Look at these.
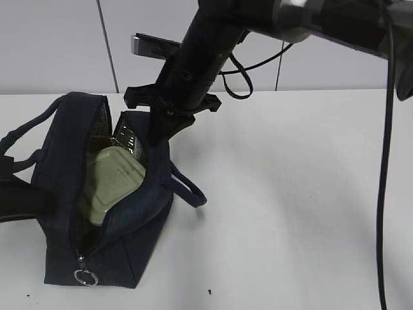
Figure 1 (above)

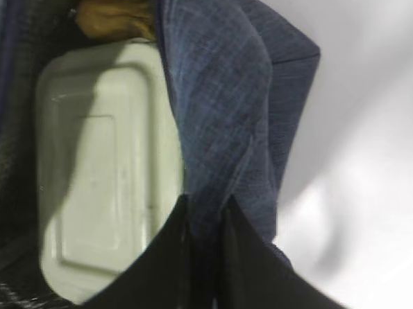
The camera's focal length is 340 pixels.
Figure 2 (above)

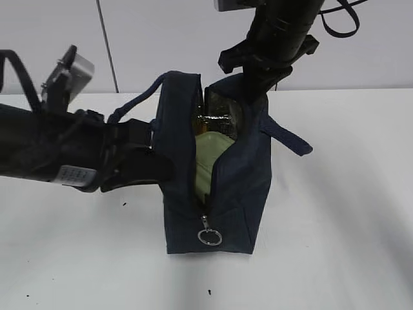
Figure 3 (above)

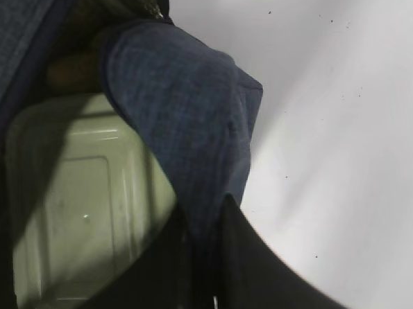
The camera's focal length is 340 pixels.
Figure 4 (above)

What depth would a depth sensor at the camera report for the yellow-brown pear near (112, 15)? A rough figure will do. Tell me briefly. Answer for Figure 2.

About 183 mm from the camera.

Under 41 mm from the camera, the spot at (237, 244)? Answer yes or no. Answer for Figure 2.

No

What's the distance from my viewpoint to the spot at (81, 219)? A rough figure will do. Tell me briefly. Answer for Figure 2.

About 187 mm.

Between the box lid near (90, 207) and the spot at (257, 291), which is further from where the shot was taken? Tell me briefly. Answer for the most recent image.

I'd go with the box lid near (90, 207).

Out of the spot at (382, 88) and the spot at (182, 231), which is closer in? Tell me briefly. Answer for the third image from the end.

Should be the spot at (182, 231).

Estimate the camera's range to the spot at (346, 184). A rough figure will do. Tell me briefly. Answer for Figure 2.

227 mm, roughly.

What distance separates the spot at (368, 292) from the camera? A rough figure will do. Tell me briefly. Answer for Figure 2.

Looks like 231 mm.

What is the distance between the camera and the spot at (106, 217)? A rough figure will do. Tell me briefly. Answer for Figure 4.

The spot at (106, 217) sits about 180 mm away.

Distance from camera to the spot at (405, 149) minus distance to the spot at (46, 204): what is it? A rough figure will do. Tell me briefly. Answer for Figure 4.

It's 102 mm farther away.

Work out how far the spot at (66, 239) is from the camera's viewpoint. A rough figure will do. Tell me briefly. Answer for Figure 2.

Looks like 194 mm.

